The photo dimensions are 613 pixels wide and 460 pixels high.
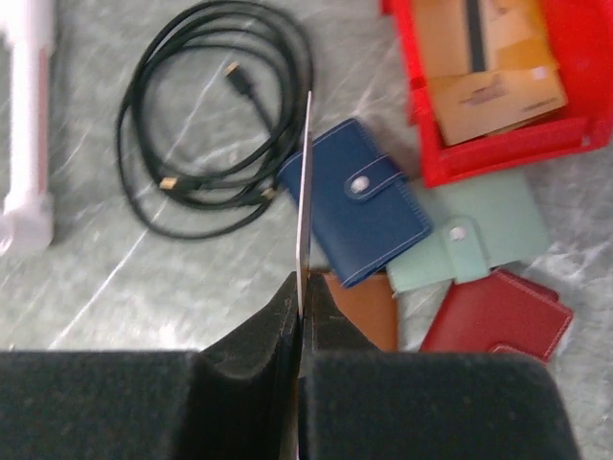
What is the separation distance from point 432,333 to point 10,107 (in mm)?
414

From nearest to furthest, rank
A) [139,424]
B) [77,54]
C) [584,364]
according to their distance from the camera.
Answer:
[139,424], [584,364], [77,54]

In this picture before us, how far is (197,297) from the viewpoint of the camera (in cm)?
34.5

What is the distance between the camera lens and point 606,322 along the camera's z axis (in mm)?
285

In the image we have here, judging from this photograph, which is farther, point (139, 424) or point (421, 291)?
point (421, 291)

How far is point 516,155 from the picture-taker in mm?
268

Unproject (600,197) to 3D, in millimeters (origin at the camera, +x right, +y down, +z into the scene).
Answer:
(210, -23, 287)

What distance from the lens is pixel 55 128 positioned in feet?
1.228

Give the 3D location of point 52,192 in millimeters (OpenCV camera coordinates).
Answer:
(-225, -34, 374)

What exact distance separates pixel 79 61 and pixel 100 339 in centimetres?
24.4

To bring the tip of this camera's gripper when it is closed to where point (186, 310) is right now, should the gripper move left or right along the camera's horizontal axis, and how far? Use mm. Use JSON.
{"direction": "left", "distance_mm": 99}

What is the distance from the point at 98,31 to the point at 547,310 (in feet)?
1.389

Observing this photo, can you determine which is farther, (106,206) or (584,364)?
(106,206)

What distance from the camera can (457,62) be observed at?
29.5cm

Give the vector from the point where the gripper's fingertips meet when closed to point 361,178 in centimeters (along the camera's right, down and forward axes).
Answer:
(3.8, -5.3, 13.3)

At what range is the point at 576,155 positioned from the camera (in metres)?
0.291

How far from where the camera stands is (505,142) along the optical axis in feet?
0.852

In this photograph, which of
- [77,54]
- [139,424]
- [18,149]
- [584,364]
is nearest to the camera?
[139,424]

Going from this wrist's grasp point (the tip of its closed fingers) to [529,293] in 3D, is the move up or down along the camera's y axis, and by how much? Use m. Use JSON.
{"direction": "down", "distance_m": 0.025}

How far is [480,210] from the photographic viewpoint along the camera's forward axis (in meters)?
0.275

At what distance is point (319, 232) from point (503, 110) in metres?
0.156

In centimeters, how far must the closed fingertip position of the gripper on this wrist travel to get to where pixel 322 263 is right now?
17.3

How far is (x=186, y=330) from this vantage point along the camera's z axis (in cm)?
34.6

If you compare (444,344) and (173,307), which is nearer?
(444,344)

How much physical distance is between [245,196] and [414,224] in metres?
0.133

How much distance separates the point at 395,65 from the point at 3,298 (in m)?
0.395

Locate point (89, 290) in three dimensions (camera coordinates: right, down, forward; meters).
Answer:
(-0.187, 0.052, 0.365)
